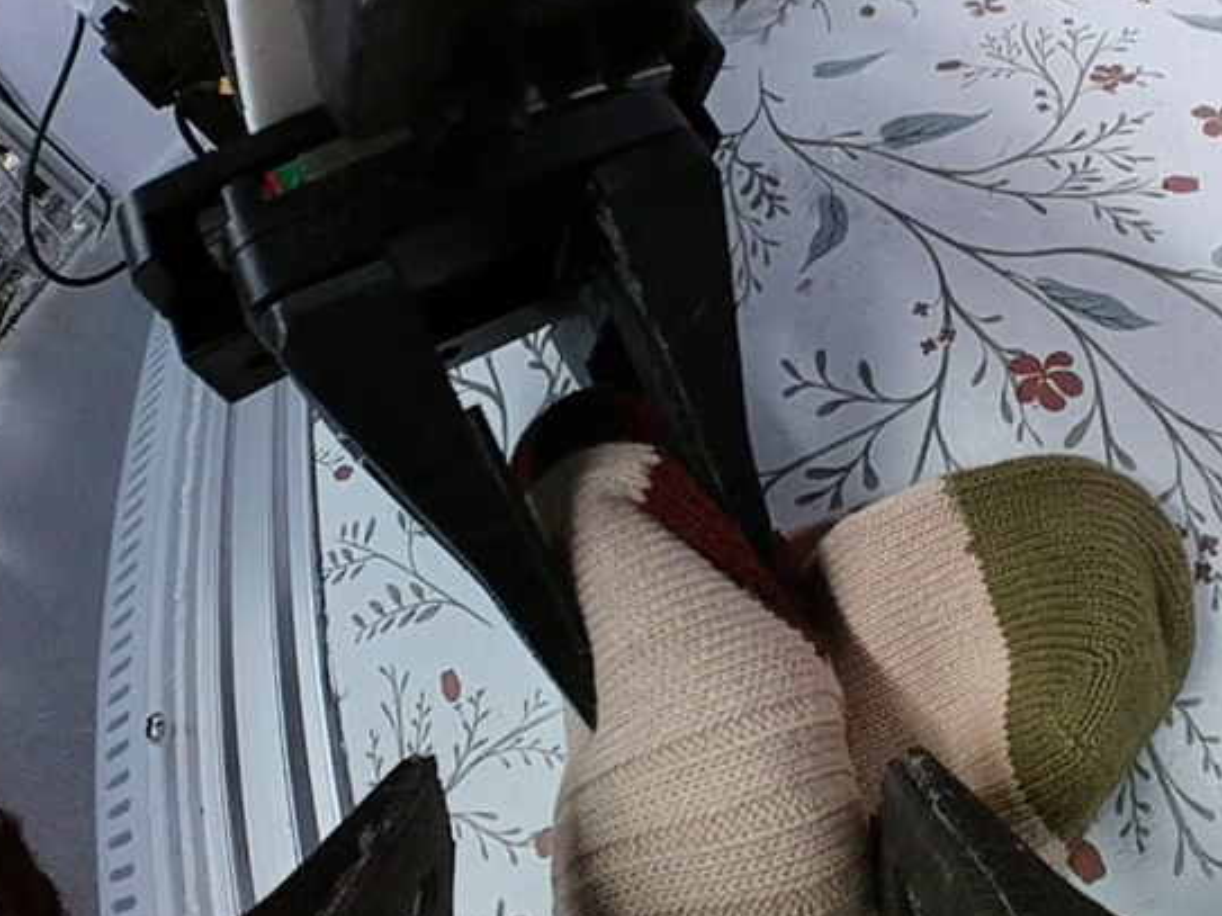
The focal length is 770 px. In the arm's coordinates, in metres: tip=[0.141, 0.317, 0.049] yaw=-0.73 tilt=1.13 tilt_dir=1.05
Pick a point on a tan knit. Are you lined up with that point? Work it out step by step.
Tan knit: pixel (707, 809)
Where the gripper would land if it went straight down: (663, 791)
Error right in the picture ≈ 0.009 m
Error up in the picture ≈ -0.004 m
Picture right, in the arm's axes = (cos(yaw), sin(yaw)) = (cos(-0.73), sin(-0.73)) = (0.745, -0.667)
Picture up, in the arm's axes = (-sin(yaw), cos(yaw)) = (0.667, 0.745)
Move = error right · picture right + error up · picture up = 0.009 · (0.745, -0.667) + (-0.004) · (0.667, 0.745) = (0.004, -0.009) m
Goal = tip + move = (0.141, 0.317) + (0.004, -0.009) = (0.145, 0.308) m
Length of the move = √(0.004² + (-0.009)²) = 0.010 m
Lined up (within 0.02 m)? 0.010 < 0.02, so yes
